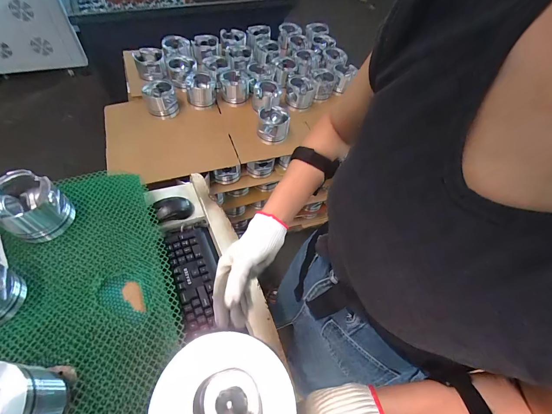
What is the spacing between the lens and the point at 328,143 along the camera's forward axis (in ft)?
1.512

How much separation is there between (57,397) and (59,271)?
0.222m

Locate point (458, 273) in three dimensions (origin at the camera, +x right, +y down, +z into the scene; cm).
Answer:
(12.4, 4.5, 19.4)

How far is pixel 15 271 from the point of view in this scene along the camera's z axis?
0.536m

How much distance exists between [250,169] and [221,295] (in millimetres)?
692

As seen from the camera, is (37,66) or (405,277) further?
(37,66)

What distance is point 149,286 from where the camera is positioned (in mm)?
548

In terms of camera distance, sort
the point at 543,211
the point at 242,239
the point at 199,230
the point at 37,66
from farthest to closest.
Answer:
the point at 37,66 > the point at 199,230 > the point at 242,239 > the point at 543,211

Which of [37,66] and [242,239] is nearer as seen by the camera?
[242,239]

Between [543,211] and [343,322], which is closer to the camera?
[543,211]

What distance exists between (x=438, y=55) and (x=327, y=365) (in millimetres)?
566

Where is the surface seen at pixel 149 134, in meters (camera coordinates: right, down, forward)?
(-0.490, -0.280, 1.104)

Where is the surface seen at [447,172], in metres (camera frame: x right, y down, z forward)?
(0.123, -0.025, 0.204)

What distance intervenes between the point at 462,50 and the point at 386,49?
0.253 feet

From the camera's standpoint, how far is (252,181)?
1.076 meters

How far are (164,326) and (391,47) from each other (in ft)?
1.761

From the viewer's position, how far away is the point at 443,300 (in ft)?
0.664

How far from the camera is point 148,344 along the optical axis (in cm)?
49.1

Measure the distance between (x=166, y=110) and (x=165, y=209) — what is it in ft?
1.680

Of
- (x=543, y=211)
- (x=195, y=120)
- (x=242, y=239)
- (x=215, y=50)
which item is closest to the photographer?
(x=543, y=211)

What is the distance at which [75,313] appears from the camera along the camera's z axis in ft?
1.651

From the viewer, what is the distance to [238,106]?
3.767 feet

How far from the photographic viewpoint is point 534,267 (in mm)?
162
